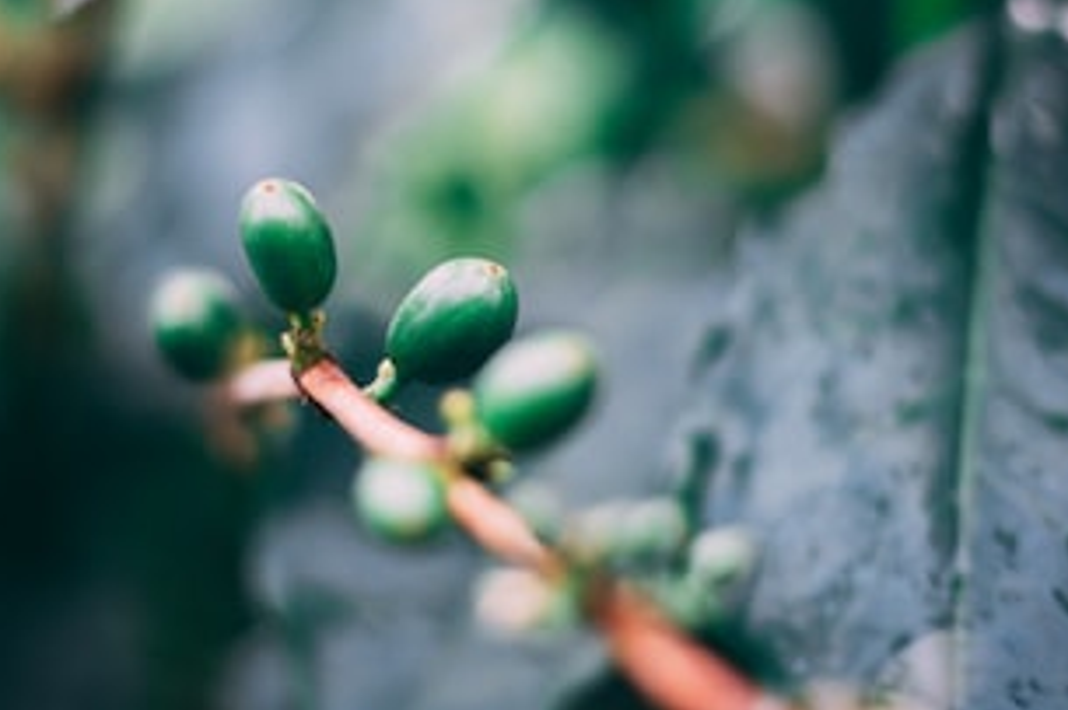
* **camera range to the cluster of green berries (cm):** 25.1
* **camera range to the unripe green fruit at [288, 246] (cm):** 25.0
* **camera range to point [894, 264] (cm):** 32.3
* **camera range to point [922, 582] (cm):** 28.3
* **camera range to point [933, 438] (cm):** 29.8
